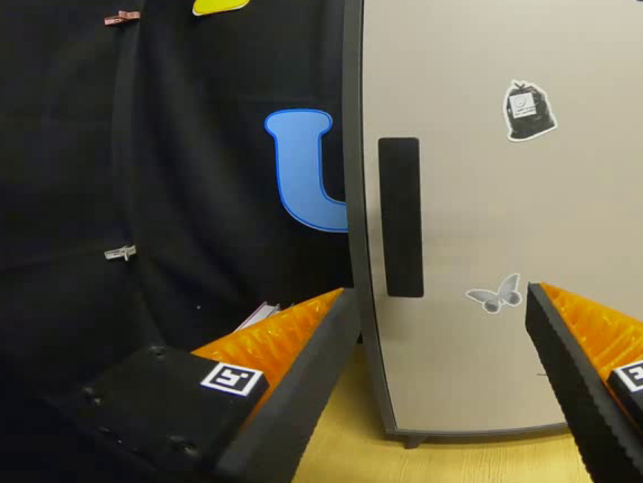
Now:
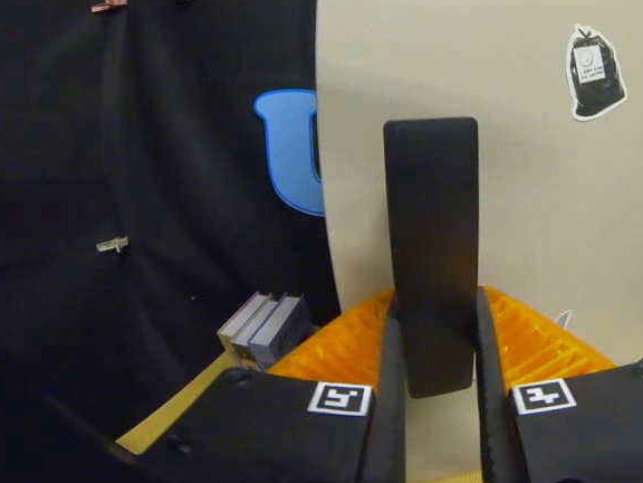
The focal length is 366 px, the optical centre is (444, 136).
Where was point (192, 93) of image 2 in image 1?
[204, 109]
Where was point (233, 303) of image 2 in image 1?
[240, 313]
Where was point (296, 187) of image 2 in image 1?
[306, 204]
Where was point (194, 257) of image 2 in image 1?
[202, 266]
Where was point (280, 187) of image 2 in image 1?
[290, 203]
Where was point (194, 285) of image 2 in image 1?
[201, 295]
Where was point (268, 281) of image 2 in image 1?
[276, 293]
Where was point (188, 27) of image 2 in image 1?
[199, 44]
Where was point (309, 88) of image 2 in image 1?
[324, 109]
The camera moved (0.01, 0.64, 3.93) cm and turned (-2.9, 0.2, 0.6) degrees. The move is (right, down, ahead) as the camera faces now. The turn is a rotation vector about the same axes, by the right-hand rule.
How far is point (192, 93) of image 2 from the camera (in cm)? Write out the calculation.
Same point in image 1: (204, 109)
Lens distortion: too large to triangulate
Depth ≈ 63.0 cm
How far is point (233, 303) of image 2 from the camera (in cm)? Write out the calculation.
Same point in image 1: (240, 313)
Lens distortion: too large to triangulate
Depth ≈ 66.8 cm
